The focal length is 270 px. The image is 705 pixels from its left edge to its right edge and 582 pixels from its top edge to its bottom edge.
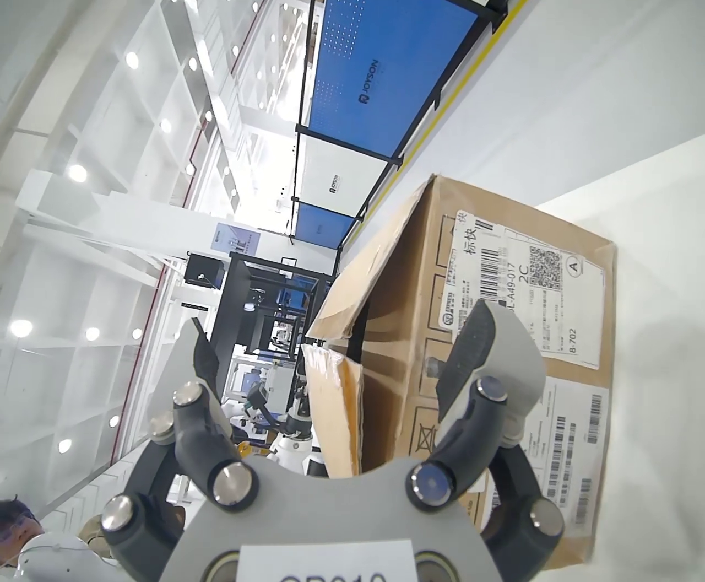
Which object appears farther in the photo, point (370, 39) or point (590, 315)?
point (370, 39)

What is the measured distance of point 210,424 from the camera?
0.072 meters

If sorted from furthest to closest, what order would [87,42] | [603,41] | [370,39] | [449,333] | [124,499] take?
[87,42], [370,39], [603,41], [449,333], [124,499]

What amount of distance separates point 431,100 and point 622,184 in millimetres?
2526

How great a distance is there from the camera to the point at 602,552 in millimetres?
154

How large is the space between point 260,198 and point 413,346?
611.1 cm

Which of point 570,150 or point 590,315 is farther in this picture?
point 570,150

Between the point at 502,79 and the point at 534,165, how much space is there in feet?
2.363

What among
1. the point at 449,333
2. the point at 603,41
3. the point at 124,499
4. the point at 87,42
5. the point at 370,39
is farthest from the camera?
the point at 87,42

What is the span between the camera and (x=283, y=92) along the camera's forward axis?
17.728 feet

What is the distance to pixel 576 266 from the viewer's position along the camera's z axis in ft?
0.626

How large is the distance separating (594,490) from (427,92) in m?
2.638

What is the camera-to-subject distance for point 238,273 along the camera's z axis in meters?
0.995

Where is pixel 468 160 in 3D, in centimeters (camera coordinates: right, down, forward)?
(75.8, -81.6, 155.7)

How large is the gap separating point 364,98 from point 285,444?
102.54 inches

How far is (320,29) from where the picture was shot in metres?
1.713

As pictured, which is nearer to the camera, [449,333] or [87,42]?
[449,333]

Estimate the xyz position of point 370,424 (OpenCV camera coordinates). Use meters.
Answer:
(0.019, 0.092, 0.190)

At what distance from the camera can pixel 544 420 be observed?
178 millimetres

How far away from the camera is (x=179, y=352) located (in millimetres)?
97

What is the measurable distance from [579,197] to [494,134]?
4.860ft

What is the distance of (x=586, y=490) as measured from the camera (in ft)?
0.564

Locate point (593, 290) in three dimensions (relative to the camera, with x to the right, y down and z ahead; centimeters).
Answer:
(18.8, -0.4, 18.9)
